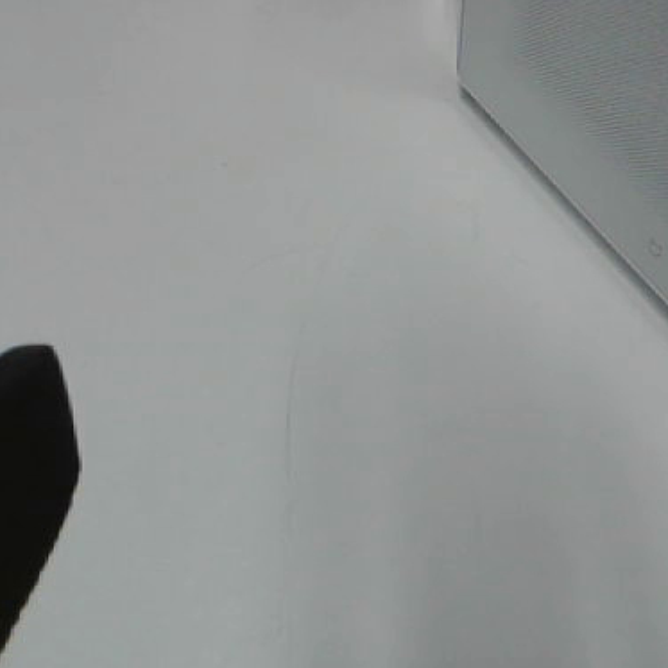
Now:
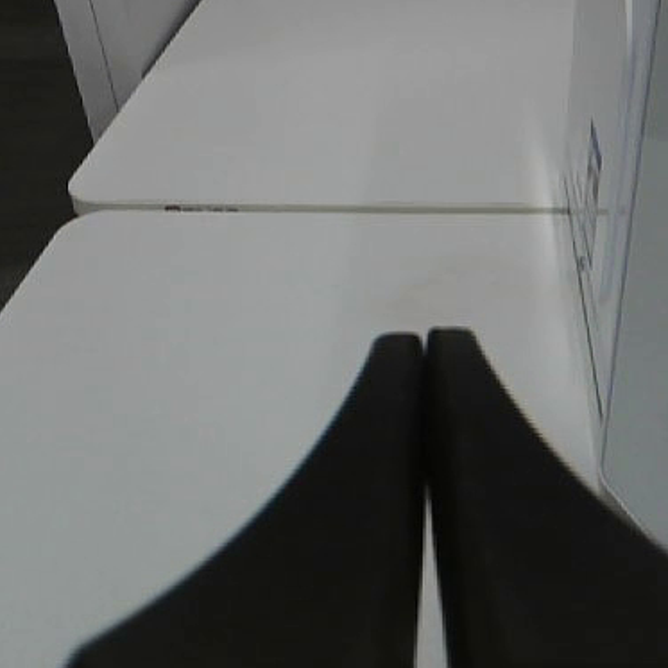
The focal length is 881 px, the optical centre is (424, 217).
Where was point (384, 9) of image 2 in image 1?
out of view
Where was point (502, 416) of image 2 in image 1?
on the gripper
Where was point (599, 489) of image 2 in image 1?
[460, 93]
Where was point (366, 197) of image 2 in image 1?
out of view
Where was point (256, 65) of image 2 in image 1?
out of view
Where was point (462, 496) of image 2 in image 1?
on the gripper
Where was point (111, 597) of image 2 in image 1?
[105, 166]
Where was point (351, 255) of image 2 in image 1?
out of view
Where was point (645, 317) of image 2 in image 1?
out of view
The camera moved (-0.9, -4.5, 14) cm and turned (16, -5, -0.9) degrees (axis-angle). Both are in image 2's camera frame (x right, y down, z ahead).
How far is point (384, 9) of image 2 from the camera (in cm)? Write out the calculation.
Same point in image 1: out of view, so can't triangulate
Depth by eye ≈ 91.7 cm
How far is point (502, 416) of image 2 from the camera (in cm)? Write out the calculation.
Same point in image 1: it moves with the camera, so can't triangulate
Depth by eye ≈ 9.4 cm
